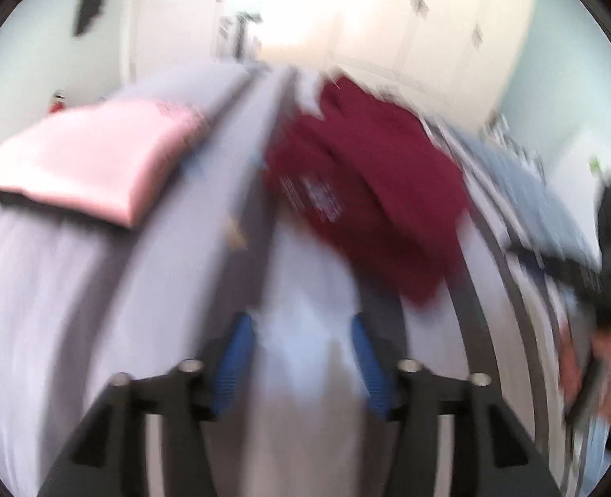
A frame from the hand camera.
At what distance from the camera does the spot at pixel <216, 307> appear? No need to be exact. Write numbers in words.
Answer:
eleven centimetres
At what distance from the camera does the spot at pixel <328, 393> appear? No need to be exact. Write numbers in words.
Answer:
nine centimetres
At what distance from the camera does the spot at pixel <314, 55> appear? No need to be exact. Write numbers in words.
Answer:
one hundred eight centimetres
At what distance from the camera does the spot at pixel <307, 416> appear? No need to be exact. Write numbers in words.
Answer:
eight centimetres
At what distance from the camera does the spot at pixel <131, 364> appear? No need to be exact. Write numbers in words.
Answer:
eight centimetres
